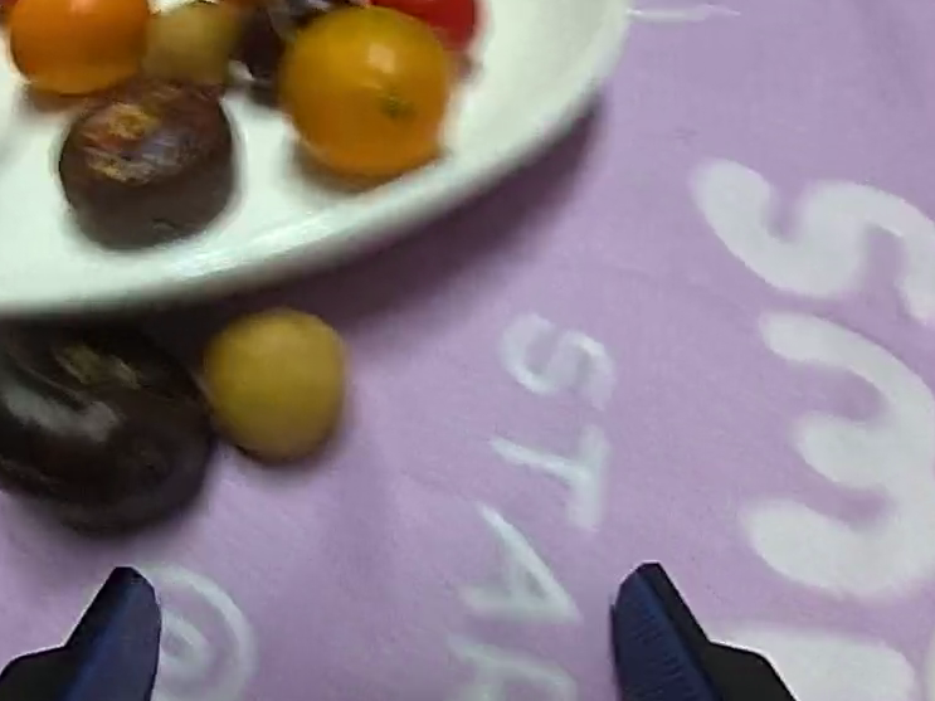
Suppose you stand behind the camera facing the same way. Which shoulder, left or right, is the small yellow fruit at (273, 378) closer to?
left
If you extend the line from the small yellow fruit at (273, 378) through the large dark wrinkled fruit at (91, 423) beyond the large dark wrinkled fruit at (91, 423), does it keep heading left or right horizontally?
left
